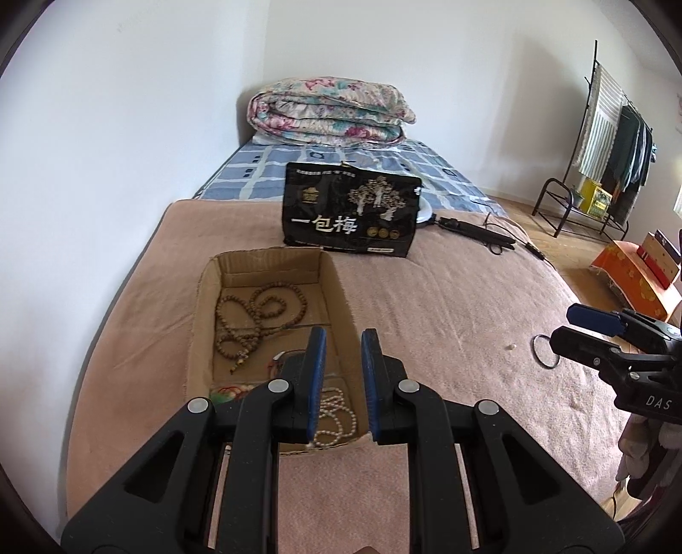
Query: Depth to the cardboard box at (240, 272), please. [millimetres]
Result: Around 362 millimetres
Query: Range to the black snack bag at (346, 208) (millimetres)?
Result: Around 441 millimetres
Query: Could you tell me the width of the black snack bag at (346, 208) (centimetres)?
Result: Around 14.6 centimetres
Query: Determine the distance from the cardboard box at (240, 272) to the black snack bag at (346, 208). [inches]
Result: Around 8.1 inches
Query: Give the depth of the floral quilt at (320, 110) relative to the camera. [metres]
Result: Around 0.984 metres
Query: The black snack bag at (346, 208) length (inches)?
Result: Around 9.1 inches
